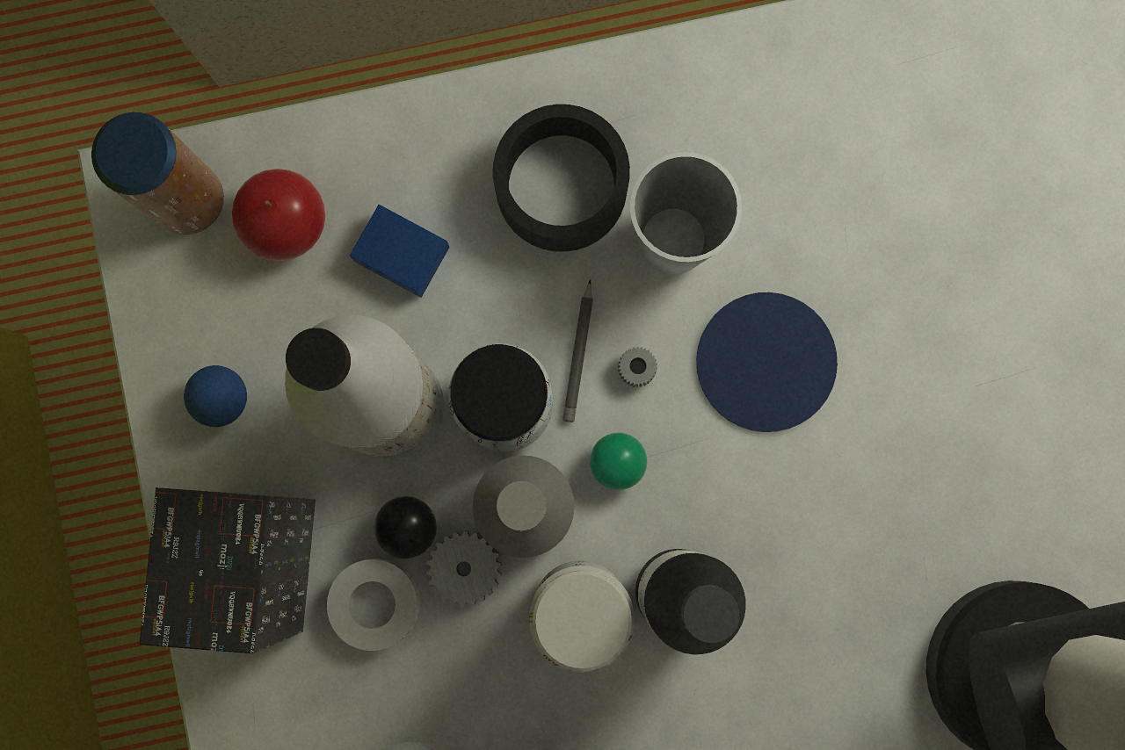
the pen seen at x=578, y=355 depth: 39.4 inches
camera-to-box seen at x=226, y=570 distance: 33.0 inches
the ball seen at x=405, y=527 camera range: 37.6 inches
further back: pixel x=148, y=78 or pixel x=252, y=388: pixel x=148, y=78
